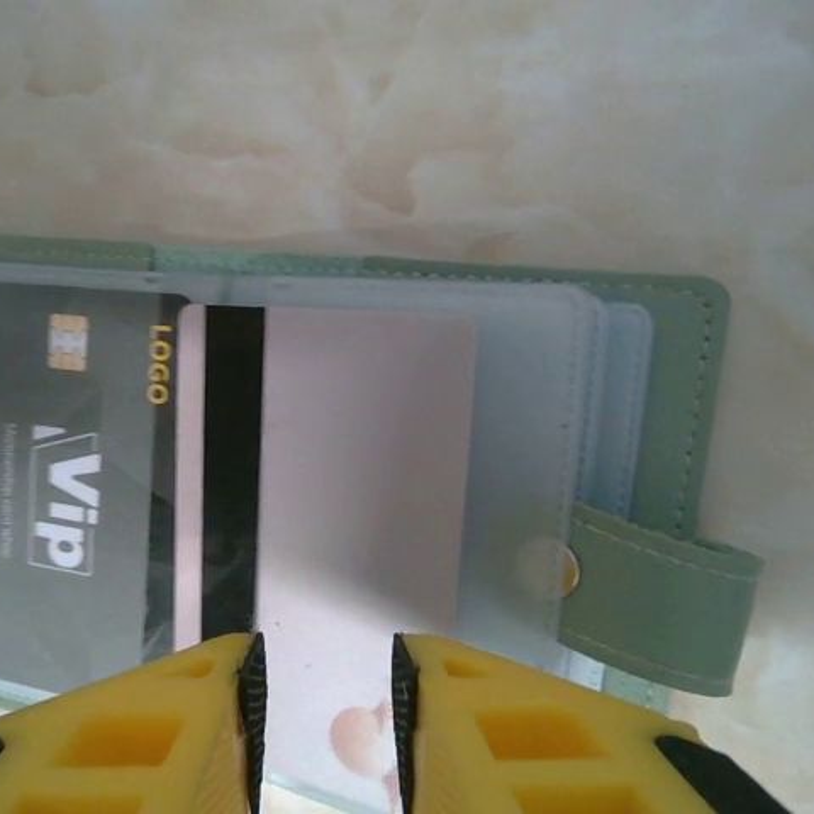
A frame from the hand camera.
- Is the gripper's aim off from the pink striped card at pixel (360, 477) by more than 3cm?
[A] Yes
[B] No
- B
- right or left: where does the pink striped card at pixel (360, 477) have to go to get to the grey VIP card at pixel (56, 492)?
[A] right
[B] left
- B
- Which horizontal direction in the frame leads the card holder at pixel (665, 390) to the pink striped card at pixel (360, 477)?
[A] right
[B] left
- B
